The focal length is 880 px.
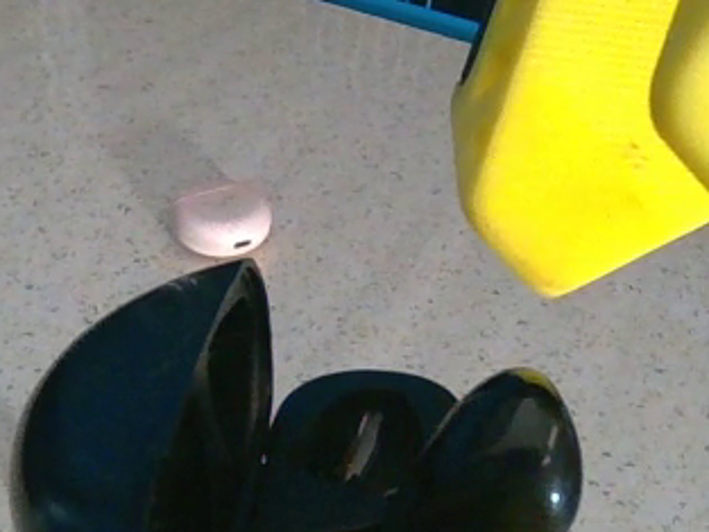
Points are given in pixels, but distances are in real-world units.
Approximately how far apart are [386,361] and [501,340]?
58mm

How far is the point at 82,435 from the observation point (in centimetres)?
6.4

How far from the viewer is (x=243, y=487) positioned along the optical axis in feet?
0.263

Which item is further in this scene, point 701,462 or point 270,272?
point 270,272

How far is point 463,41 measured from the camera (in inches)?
26.32

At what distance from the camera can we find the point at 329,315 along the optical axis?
406 mm

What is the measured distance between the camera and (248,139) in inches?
20.64

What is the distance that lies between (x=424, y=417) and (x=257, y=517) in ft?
0.070

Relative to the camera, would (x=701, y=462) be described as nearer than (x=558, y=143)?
No

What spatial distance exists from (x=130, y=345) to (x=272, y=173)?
429 millimetres

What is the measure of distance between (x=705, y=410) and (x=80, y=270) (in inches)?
11.41

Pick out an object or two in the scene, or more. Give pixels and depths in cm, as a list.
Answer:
- lid [134,472]: 6.1 cm

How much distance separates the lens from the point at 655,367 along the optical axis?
1.322ft

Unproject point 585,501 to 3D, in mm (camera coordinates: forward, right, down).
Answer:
(336, 89, 91)

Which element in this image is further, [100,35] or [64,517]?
[100,35]

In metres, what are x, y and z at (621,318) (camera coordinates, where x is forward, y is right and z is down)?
(0.429, 0.129, 0.026)

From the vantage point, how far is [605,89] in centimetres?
10.6

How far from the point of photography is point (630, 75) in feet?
0.351
